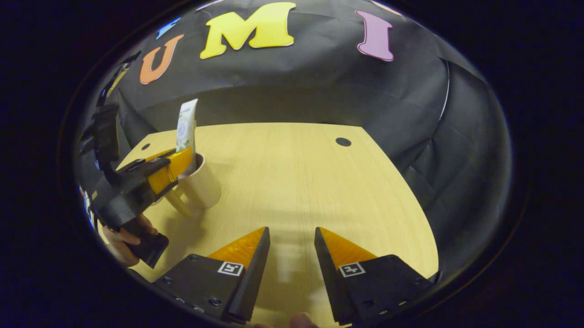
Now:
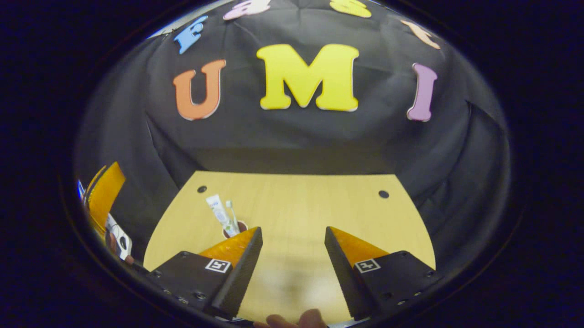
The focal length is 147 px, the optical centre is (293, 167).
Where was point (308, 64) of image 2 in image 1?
[245, 19]
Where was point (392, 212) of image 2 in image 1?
[355, 163]
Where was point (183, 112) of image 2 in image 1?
[143, 79]
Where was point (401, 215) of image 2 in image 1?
[368, 166]
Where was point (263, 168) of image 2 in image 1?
[203, 120]
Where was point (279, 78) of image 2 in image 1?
[218, 33]
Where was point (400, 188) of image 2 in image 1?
[369, 140]
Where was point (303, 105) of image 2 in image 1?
[237, 48]
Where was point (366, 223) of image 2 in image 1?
[309, 170]
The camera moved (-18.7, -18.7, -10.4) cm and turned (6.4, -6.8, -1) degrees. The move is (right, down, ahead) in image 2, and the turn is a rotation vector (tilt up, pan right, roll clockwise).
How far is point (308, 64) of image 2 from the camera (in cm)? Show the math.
In image 1: (245, 19)
Lens distortion: too large to triangulate
Depth ≈ 39.3 cm
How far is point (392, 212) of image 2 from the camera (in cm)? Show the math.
In image 1: (355, 163)
Lens distortion: too large to triangulate
Depth ≈ 48.2 cm
